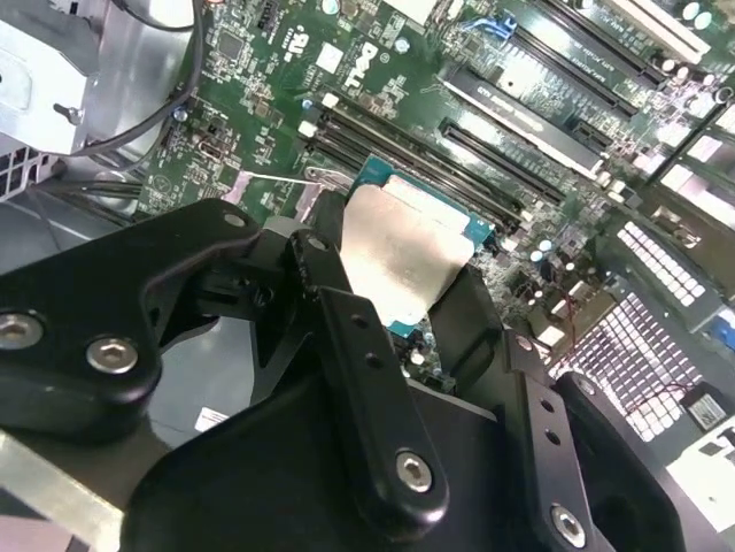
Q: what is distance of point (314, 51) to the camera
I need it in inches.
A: Close to 10.2 in.
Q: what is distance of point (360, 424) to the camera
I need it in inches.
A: Close to 2.6 in.
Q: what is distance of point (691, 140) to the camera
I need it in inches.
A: Close to 10.8 in.
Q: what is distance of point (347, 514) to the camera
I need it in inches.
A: Close to 2.4 in.
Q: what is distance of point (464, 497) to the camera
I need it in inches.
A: Close to 2.8 in.
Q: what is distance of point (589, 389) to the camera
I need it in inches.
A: Close to 4.4 in.
